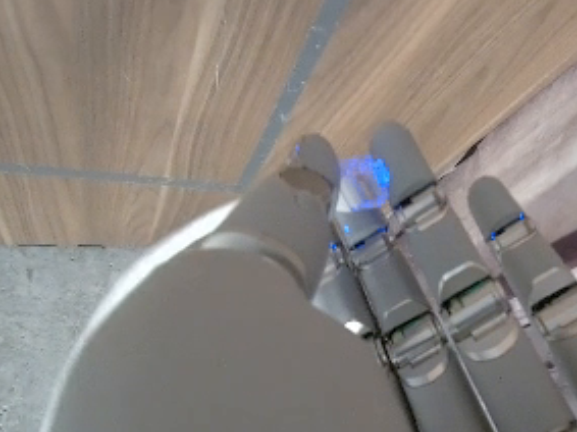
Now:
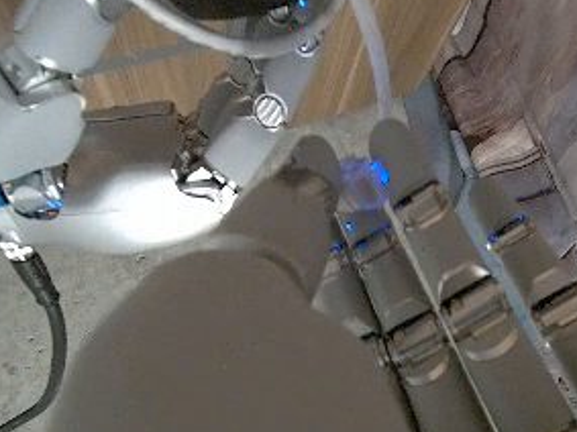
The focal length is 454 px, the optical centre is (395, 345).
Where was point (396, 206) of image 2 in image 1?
moved
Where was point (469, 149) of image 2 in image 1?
hidden
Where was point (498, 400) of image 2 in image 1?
moved
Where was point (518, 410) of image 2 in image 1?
moved
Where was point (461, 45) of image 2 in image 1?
hidden
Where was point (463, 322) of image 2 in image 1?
moved
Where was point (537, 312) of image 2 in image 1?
on the gripper
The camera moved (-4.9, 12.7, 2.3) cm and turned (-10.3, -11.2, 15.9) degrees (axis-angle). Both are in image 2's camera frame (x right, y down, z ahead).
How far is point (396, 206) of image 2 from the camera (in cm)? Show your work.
Same point in image 1: it moved, so can't triangulate
Depth ≈ 13.1 cm
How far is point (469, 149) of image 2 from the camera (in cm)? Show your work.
Same point in image 1: hidden, so can't triangulate
Depth ≈ 79.2 cm
